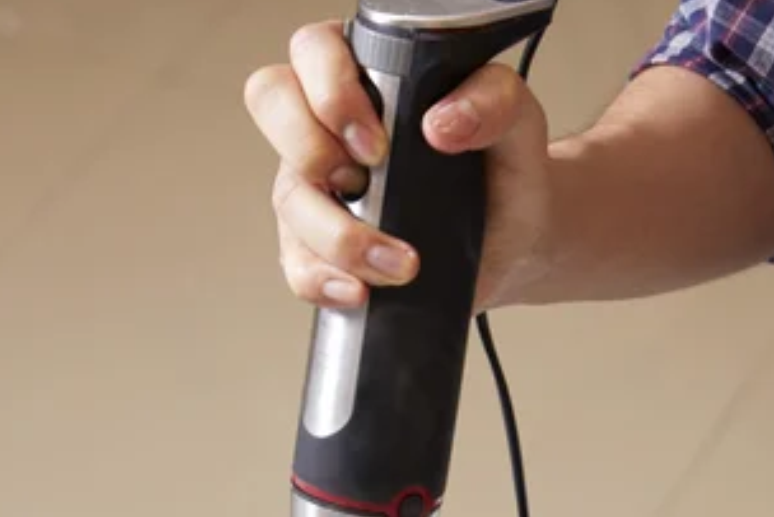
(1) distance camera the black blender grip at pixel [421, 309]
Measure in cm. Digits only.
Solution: 98.2
